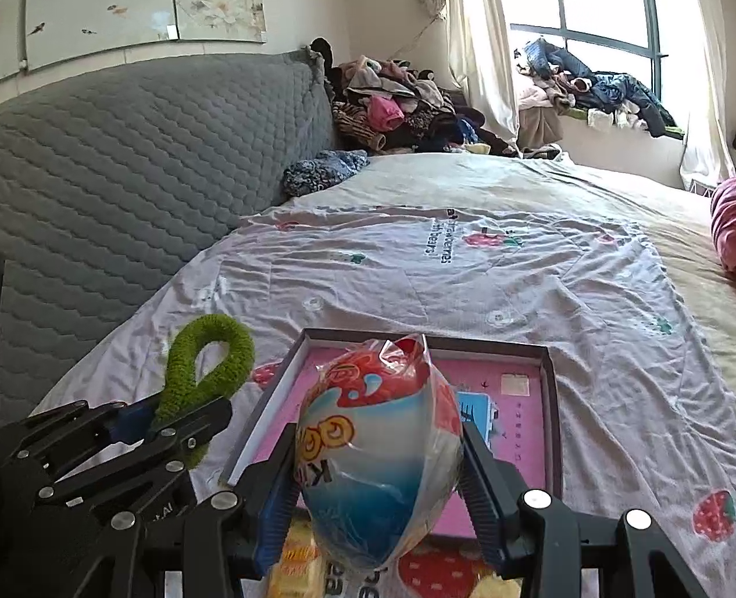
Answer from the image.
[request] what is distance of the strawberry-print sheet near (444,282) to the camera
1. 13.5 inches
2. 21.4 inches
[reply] 2
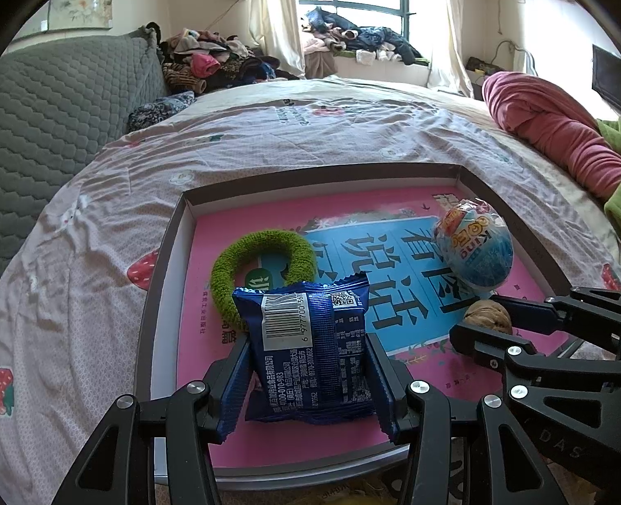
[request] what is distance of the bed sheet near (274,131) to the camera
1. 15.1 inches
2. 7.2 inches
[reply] 1
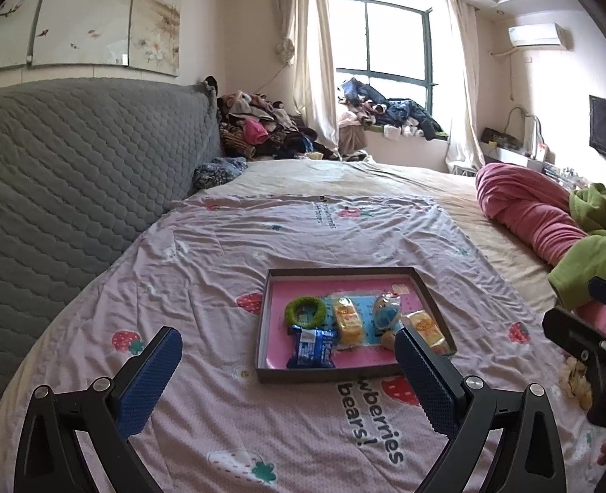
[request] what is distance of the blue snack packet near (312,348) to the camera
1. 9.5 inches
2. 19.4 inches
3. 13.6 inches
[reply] 3
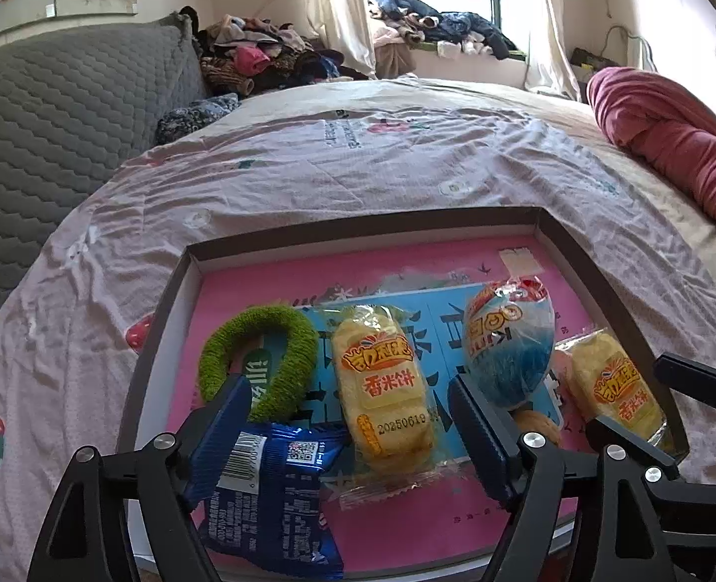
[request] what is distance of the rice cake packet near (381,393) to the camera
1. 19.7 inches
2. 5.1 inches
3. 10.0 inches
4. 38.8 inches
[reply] 2
